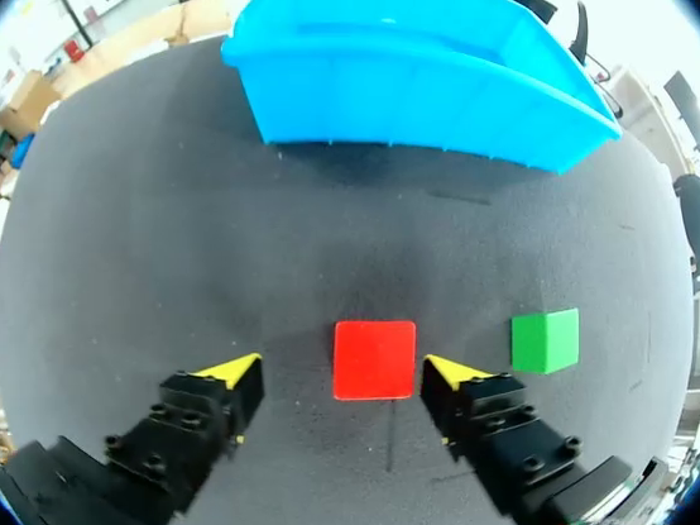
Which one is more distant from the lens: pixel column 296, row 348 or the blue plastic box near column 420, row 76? Pixel column 296, row 348 is further.
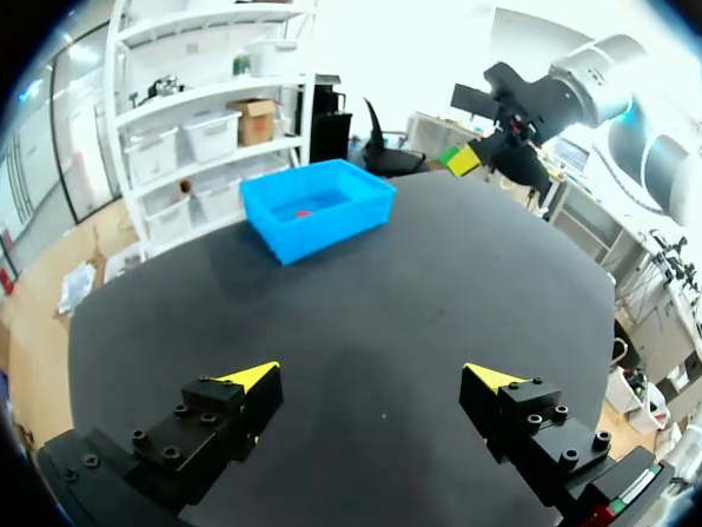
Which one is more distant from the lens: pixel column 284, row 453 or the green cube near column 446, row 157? The green cube near column 446, row 157 is further.
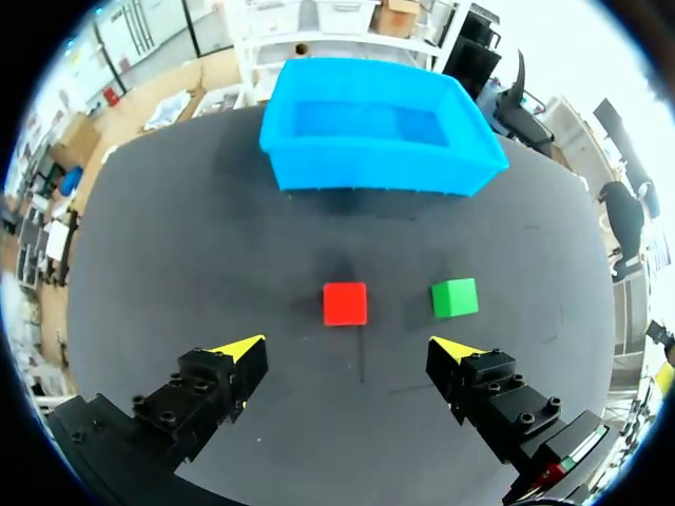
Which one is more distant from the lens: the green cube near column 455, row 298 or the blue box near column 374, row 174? The blue box is further.
